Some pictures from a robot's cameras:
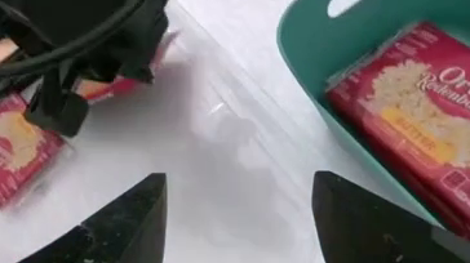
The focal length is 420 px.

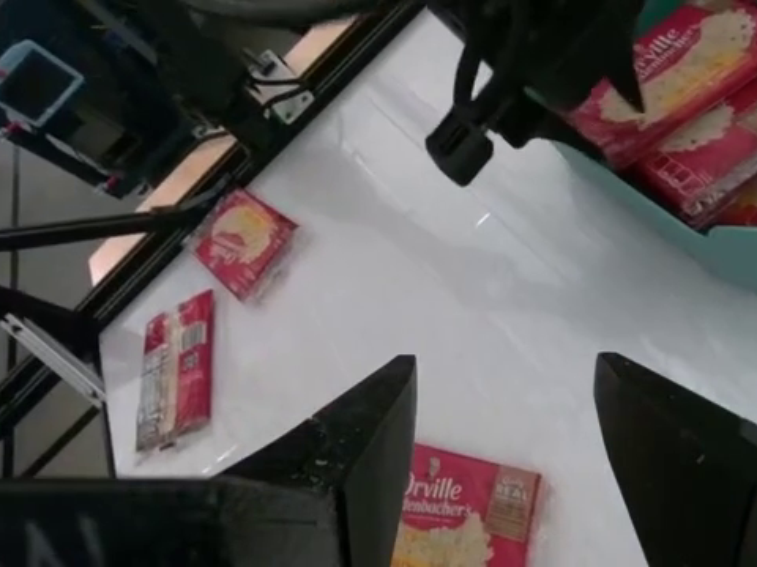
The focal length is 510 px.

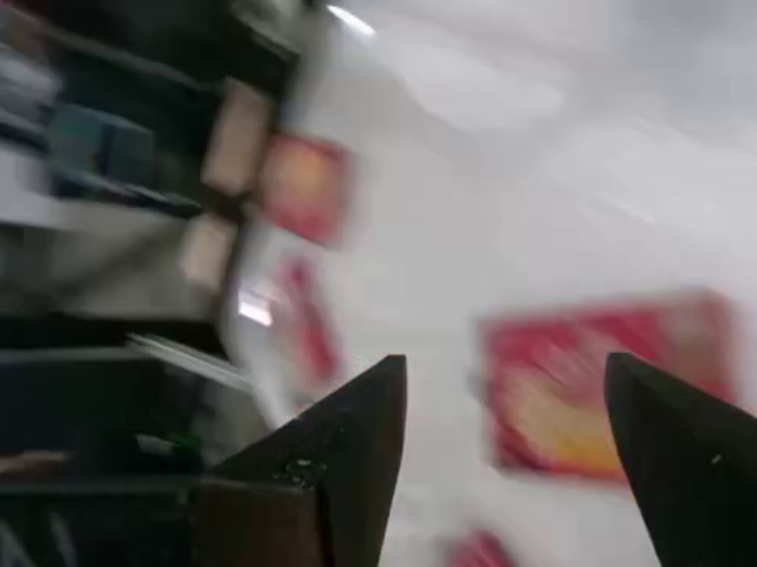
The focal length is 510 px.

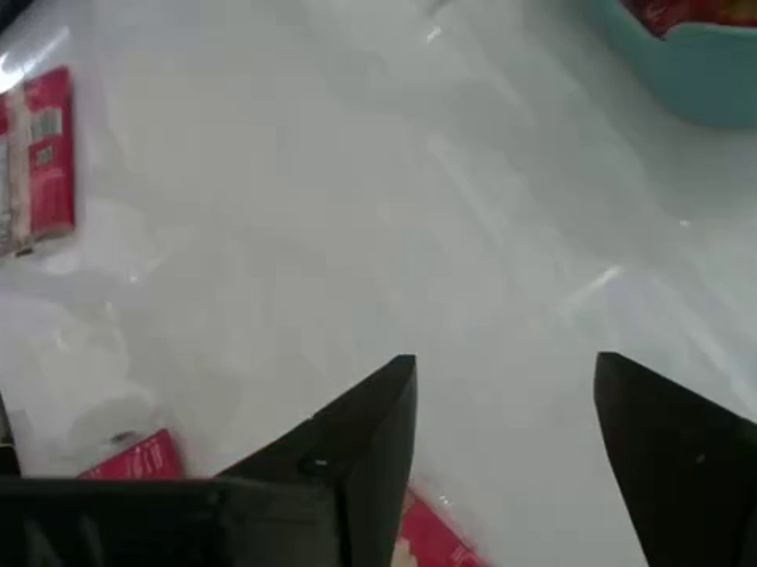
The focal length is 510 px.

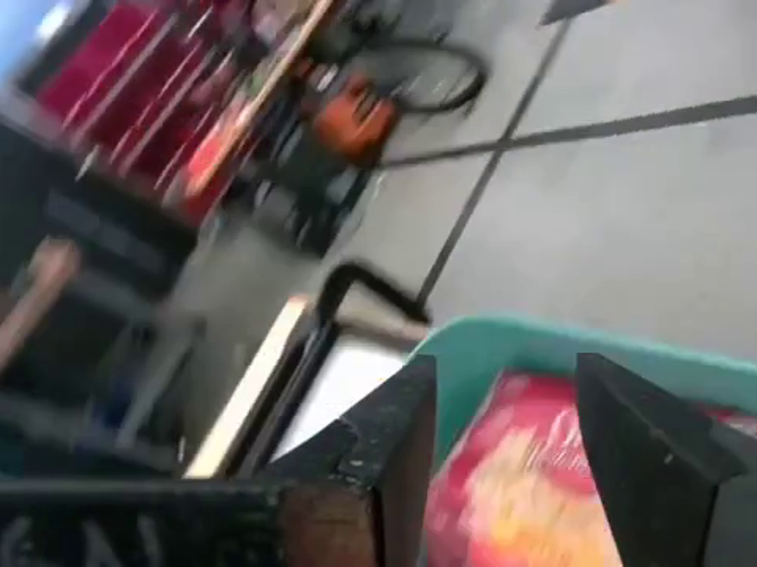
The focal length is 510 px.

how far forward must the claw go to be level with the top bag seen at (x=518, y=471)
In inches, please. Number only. 3.9
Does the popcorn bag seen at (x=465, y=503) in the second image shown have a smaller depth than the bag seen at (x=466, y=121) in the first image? No
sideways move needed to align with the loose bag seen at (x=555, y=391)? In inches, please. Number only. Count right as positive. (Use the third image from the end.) 2.0
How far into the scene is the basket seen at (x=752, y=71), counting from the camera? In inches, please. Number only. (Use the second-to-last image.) 8.0
